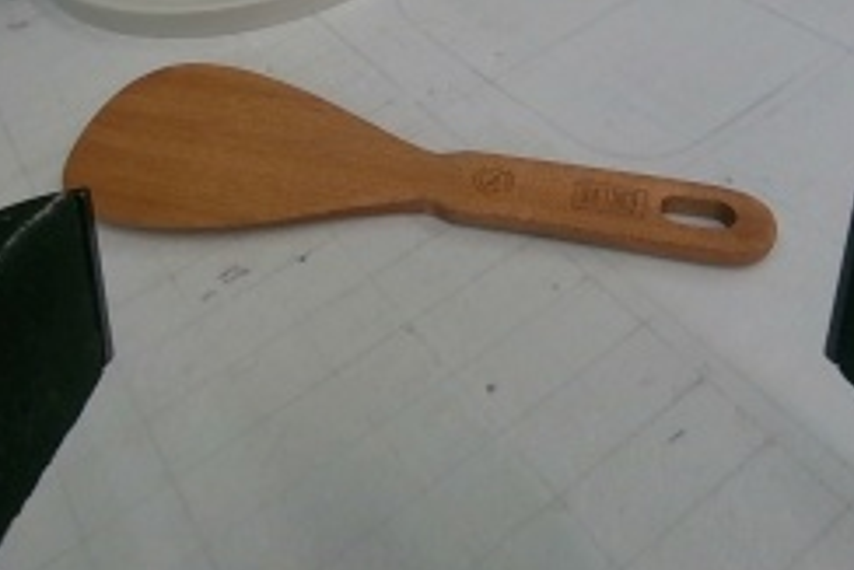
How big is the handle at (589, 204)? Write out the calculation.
Physical span ≈ 9.3 cm
Endpoints: (438, 180), (773, 235)
Apparent span = √((773 - 438)² + (235 - 180)²) = 339 px
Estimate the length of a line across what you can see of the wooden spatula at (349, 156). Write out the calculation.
Physical span ≈ 18.8 cm
Endpoints: (77, 140), (650, 175)
Apparent span = √((650 - 77)² + (175 - 140)²) = 574 px
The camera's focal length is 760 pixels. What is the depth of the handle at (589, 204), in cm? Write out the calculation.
Distance = focal length · physical span / apparent span = 760 · 9.3 / 339 = 20.8 cm
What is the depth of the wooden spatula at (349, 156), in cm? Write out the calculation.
Distance = focal length · physical span / apparent span = 760 · 18.8 / 574 = 24.9 cm
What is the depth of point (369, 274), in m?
0.220
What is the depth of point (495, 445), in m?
0.181
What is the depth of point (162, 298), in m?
0.223
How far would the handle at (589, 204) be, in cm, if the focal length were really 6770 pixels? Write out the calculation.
Distance = focal length · physical span / apparent span = 6770 · 9.3 / 339 = 185.7 cm
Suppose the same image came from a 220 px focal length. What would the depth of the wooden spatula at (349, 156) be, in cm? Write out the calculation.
Distance = focal length · physical span / apparent span = 220 · 18.8 / 574 = 7.2 cm
